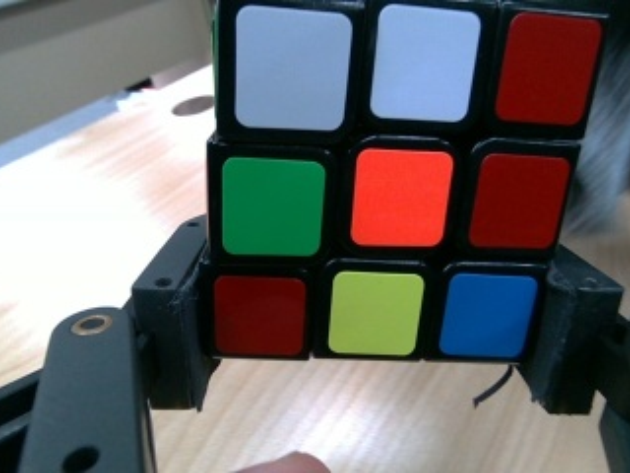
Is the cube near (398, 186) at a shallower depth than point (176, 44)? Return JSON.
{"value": true}

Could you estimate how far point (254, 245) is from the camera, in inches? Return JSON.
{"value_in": 3.1}

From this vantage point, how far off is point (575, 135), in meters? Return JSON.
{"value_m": 0.074}

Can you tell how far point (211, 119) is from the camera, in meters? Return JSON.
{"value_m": 0.400}

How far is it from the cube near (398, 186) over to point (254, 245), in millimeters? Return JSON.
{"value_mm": 28}

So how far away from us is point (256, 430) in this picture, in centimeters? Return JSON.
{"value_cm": 16.3}

